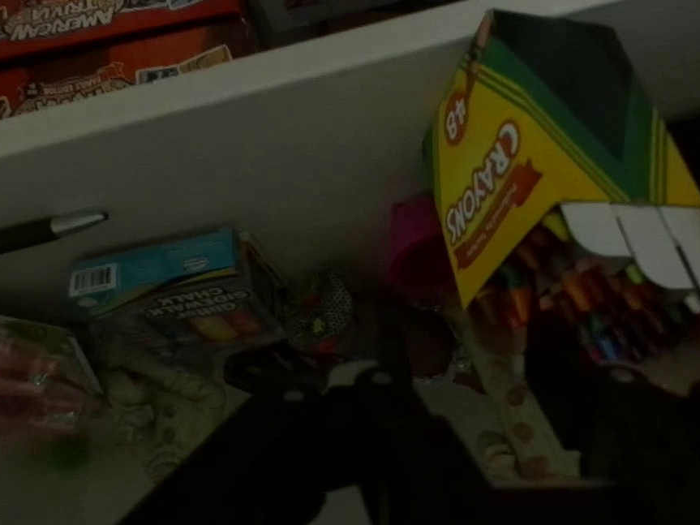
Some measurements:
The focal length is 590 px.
Prompt: How far does the point at column 79, row 30 lie from the point of view of this shot? In cm, please. Roughly is fine.
Response: 44 centimetres

Prompt: In this image, which is closer: the point at column 101, row 221 or the point at column 420, row 340?
Response: the point at column 101, row 221

Prompt: Report the depth value at the point at column 437, row 233. In cm, please. Roughly is fine.
Response: 28 centimetres

Prompt: Is the point at column 172, row 36 in front of the point at column 620, row 197, as seen from the camera? (yes/no)
Response: no

